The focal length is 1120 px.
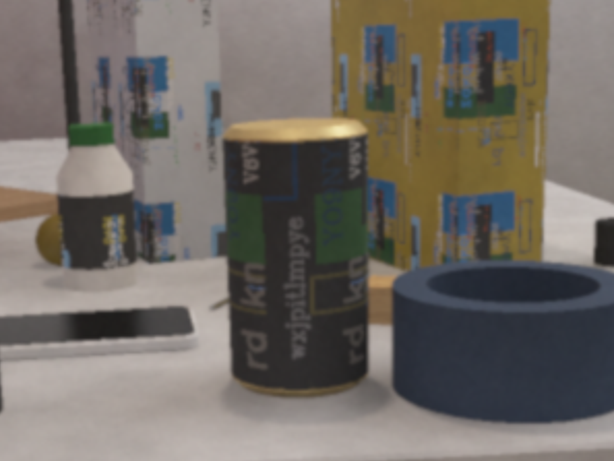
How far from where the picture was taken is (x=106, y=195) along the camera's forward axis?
28.69 inches

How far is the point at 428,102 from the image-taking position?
0.732m

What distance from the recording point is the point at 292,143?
0.487 m

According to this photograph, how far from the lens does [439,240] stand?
0.734m

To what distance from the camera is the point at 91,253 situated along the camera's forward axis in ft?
2.403

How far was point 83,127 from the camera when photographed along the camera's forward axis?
2.392 feet

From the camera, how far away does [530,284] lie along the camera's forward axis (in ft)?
1.816

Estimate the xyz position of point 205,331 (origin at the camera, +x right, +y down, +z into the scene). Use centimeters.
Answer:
(-5.7, 5.7, 63.0)

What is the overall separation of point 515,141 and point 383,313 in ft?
0.516

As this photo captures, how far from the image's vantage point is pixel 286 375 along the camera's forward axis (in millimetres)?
505

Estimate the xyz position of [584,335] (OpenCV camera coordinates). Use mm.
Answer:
(113, 44, 471)
